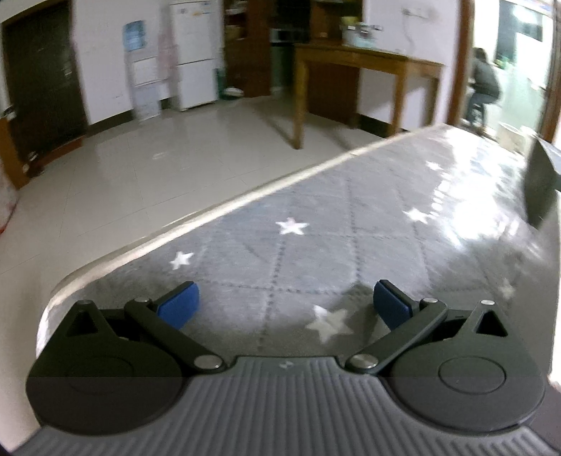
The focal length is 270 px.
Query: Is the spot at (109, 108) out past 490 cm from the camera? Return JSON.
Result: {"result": false}
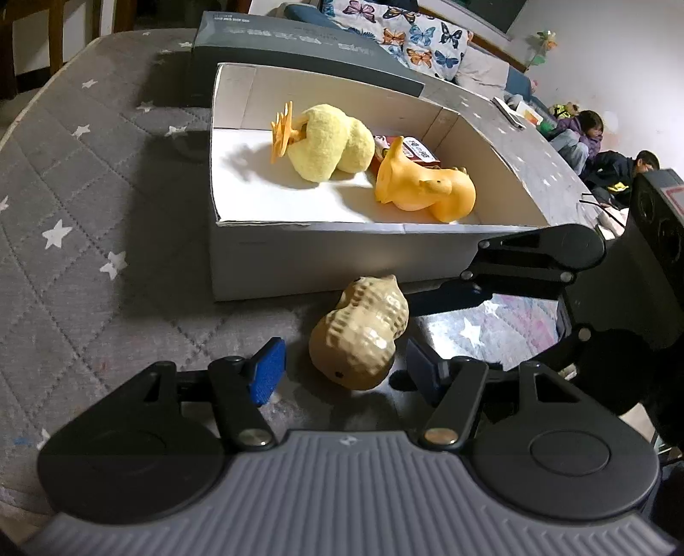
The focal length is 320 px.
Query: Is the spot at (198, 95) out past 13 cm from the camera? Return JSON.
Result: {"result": true}
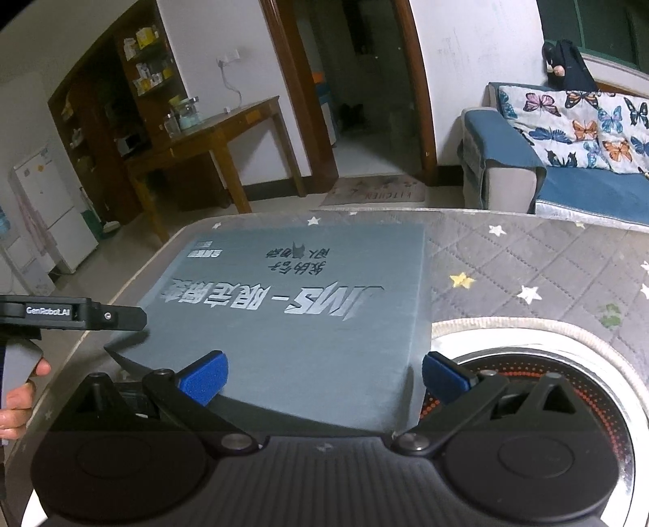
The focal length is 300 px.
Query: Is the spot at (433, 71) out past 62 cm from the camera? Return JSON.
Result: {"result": true}
